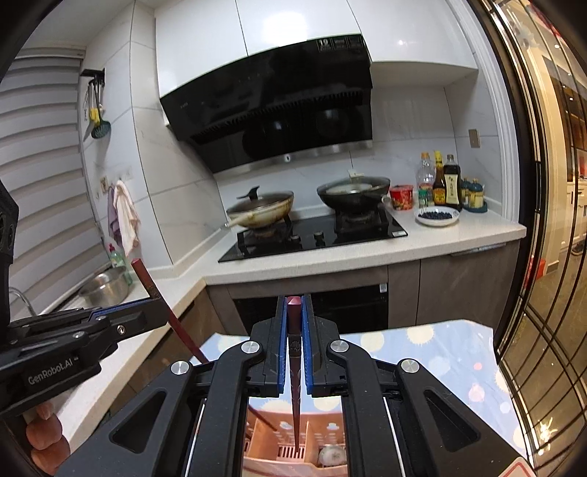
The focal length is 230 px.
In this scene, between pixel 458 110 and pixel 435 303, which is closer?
pixel 435 303

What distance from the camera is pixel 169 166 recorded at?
86.3cm

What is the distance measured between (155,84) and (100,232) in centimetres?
78.4

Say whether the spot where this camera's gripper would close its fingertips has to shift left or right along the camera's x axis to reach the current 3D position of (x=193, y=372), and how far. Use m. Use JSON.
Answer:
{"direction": "left", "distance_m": 0.037}

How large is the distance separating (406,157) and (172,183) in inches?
46.75

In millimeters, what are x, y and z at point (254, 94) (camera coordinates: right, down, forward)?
(-163, -604, 747)

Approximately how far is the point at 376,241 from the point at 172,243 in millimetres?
806

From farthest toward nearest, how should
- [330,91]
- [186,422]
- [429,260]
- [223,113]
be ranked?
[223,113] > [330,91] > [429,260] > [186,422]

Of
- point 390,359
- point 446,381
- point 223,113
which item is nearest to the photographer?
point 446,381

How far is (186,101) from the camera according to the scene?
0.753m

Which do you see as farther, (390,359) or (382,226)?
(382,226)

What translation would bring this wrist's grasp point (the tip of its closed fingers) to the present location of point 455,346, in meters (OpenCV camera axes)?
(0.328, 0.170, 0.220)

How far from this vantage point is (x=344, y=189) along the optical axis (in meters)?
0.860

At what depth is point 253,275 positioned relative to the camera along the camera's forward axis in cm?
78.3

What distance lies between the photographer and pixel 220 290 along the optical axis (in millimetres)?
841

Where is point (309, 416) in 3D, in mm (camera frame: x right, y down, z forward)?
(16, 187, 200)

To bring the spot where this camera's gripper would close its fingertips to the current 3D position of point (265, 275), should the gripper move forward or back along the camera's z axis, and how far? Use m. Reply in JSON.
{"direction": "forward", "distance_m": 0.645}

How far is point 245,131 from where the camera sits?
101.1 centimetres

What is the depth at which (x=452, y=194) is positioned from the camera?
0.834 metres

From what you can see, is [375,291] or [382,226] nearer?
[375,291]

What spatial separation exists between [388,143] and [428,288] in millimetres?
785

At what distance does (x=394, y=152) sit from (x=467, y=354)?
106.2 cm

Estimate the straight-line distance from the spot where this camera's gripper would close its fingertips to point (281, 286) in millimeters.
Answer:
672

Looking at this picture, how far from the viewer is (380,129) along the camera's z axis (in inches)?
40.87

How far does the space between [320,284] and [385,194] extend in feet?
1.484

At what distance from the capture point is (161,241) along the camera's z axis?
0.807 m

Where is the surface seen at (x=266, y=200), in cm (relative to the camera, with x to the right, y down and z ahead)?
(-12.5, -19.9, 96.7)
